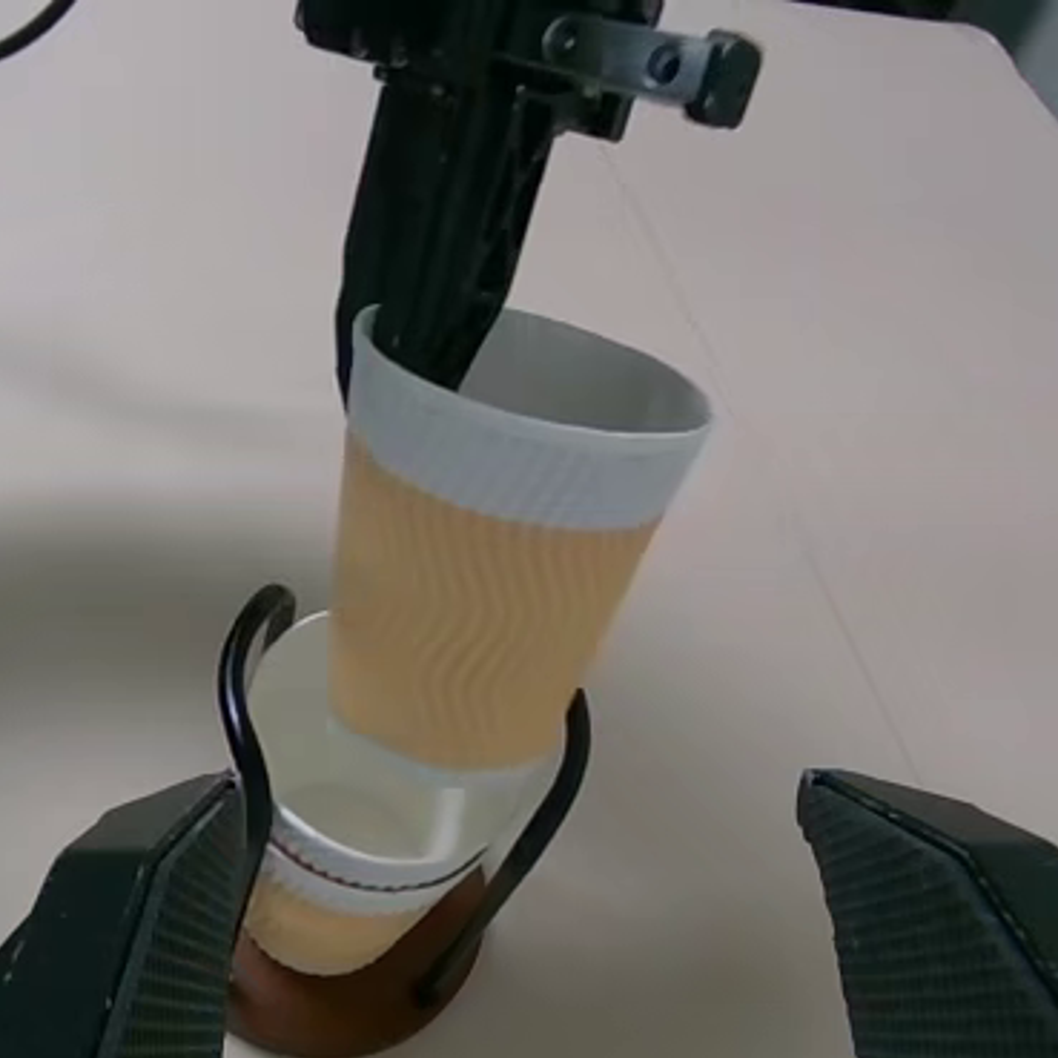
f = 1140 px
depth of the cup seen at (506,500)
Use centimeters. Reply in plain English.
Looks like 19.8 cm.

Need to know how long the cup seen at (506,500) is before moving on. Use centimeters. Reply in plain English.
9.5 cm or so.

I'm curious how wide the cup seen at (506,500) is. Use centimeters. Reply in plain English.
I'd put it at 5.9 cm.

